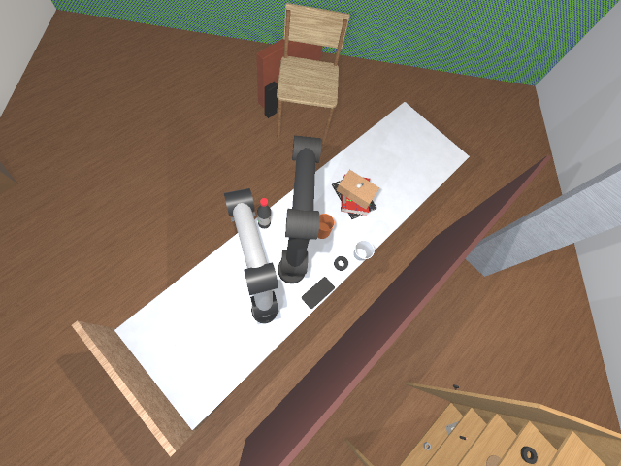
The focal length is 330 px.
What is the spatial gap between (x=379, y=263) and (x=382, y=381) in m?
0.81

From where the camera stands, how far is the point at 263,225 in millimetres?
1510

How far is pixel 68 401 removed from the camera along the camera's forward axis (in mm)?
1894

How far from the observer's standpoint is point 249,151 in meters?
2.65

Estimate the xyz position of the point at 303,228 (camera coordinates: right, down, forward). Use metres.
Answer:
(-0.023, -0.014, 1.048)

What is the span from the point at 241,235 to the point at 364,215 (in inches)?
29.95

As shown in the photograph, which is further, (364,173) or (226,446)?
(226,446)

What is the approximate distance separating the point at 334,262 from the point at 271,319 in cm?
38.8

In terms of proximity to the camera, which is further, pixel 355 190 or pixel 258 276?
pixel 355 190

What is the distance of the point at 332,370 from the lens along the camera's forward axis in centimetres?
150.8

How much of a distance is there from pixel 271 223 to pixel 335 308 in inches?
39.00

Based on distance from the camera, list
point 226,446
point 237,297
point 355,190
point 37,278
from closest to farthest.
point 237,297 → point 355,190 → point 226,446 → point 37,278

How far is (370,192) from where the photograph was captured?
1.56 meters

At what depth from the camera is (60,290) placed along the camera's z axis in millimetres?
2101

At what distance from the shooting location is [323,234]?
151.0 centimetres

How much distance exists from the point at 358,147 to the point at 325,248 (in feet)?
2.04

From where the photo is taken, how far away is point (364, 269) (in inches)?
95.05

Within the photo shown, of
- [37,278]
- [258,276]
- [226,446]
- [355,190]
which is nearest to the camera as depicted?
[258,276]

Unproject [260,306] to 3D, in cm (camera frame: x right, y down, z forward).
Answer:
(-18.0, 26.4, 117.5)

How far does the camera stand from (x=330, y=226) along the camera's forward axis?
1565 millimetres

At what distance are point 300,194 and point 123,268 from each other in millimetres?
1678

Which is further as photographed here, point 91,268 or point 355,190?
point 91,268

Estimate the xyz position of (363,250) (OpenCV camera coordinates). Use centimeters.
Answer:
(25.4, 8.6, 156.5)
